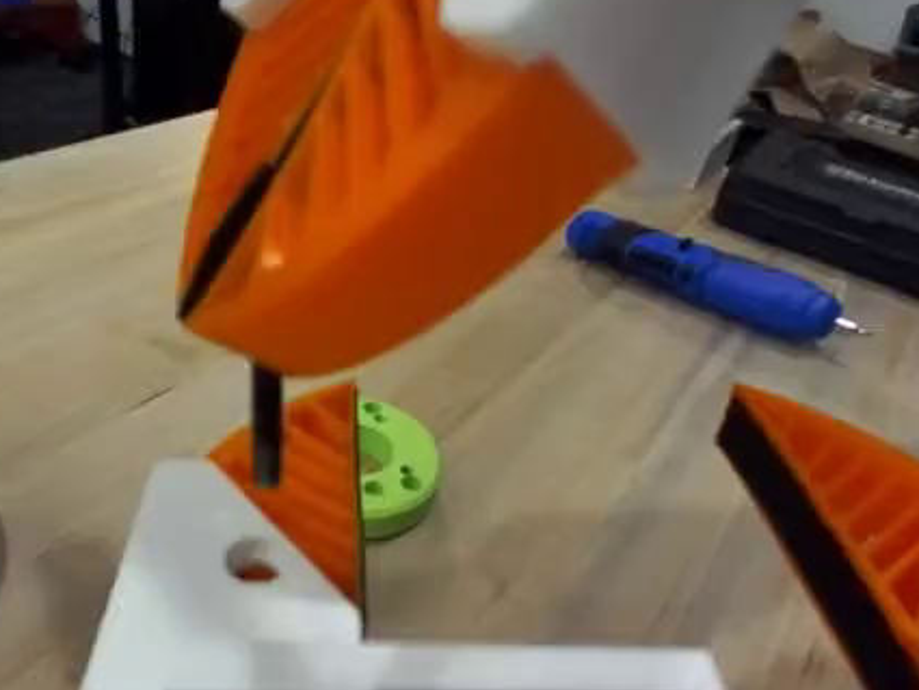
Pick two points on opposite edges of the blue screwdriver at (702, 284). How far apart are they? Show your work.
Physical size ≈ 4.3 cm
Endpoints: (695, 305), (715, 248)
Size in the image = sqrt((715 - 695)^2 + (305 - 248)^2) = 60 px
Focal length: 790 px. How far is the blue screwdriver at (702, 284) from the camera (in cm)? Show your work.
Depth = focal length * physical size / size in the image = 790 * 4.3 / 60 = 56.6 cm
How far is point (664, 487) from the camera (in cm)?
42.1
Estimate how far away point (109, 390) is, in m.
0.427
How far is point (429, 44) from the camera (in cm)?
8.9
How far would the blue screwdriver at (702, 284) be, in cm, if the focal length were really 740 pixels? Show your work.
Depth = focal length * physical size / size in the image = 740 * 4.3 / 60 = 53.0 cm
